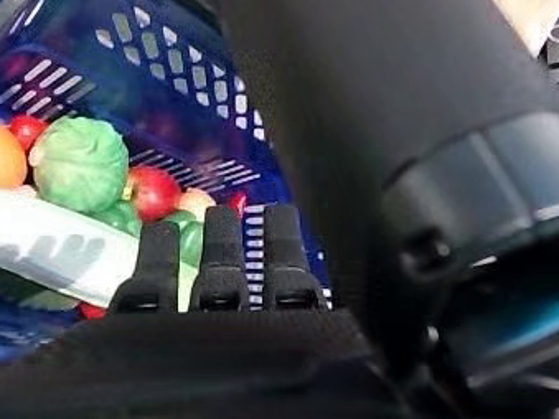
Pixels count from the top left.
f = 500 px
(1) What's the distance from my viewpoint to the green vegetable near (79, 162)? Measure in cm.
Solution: I'd estimate 49.4cm.
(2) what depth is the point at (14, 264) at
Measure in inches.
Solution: 17.8in.
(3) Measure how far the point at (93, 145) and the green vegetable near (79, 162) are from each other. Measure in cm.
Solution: Roughly 2.2cm in a straight line.
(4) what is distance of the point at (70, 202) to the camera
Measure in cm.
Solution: About 49.9cm from the camera.
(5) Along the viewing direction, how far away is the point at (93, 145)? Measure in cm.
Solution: Around 50.3cm.
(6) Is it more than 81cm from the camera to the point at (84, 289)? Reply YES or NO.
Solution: NO.
